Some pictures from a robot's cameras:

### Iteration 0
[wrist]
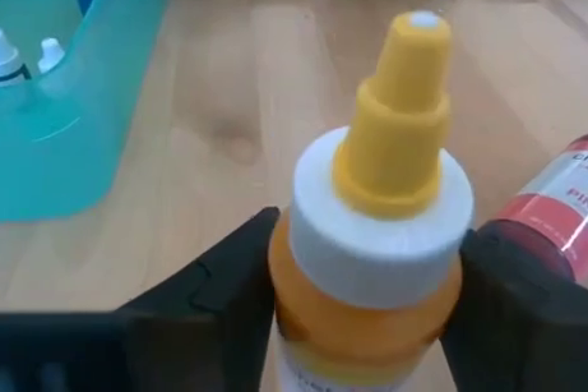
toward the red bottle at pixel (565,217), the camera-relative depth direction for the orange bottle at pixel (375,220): farther
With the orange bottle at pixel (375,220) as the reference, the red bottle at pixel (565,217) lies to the right in the picture.

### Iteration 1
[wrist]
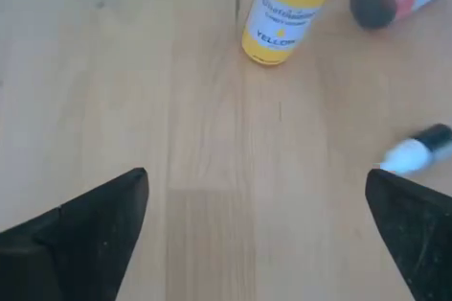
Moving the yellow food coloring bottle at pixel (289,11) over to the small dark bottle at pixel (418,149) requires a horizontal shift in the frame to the right.
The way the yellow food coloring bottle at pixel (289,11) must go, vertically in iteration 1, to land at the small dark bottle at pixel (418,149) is down.
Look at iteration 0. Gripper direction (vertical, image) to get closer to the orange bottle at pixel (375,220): up.
